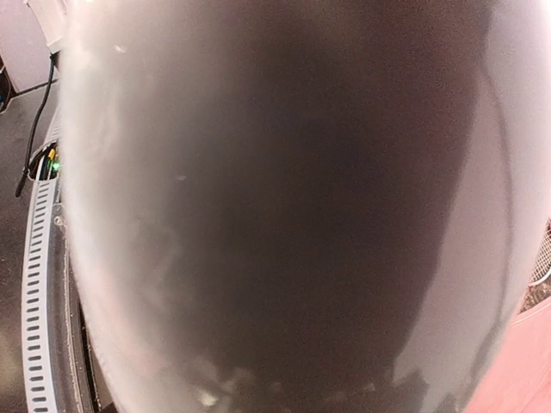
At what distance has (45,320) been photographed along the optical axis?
23.4 cm

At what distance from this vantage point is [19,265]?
264 mm

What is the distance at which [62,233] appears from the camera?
0.296 meters

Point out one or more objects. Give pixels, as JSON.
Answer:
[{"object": "tube", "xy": [275, 206]}]

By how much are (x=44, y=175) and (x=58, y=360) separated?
271 millimetres

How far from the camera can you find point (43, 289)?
25.3 cm

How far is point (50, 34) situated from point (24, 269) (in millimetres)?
319

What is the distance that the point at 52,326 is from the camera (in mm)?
231

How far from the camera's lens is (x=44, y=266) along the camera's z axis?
0.884 feet

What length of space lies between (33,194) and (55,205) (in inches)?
2.23

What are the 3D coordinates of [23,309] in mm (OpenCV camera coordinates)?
(-270, 113, 235)

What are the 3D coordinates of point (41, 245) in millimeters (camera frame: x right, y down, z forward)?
(-274, 47, 284)

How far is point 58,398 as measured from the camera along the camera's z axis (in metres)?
0.190

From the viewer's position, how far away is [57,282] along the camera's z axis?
0.261 metres

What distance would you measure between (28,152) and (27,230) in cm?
16.5
